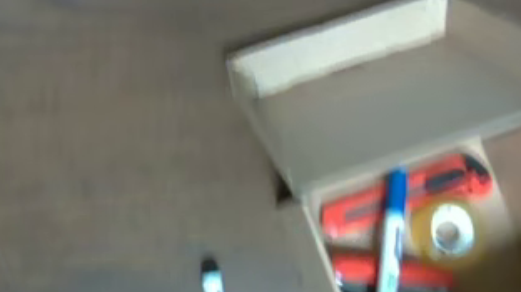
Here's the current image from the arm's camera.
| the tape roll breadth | 5.6 cm |
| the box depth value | 43.6 cm |
